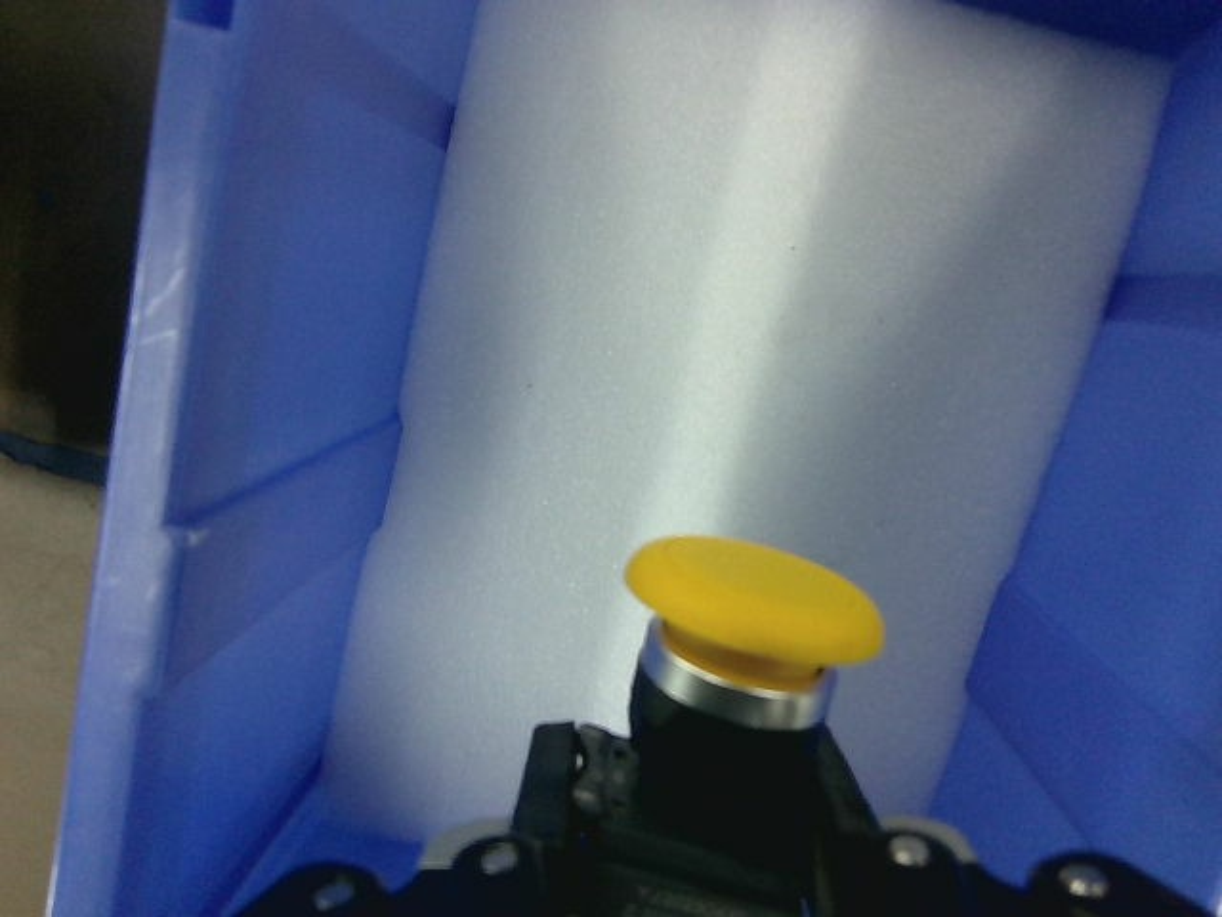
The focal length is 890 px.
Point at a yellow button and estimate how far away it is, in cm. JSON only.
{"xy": [757, 616], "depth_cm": 13.7}
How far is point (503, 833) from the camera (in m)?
0.118
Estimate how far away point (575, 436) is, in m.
0.255
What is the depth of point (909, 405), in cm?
24.7
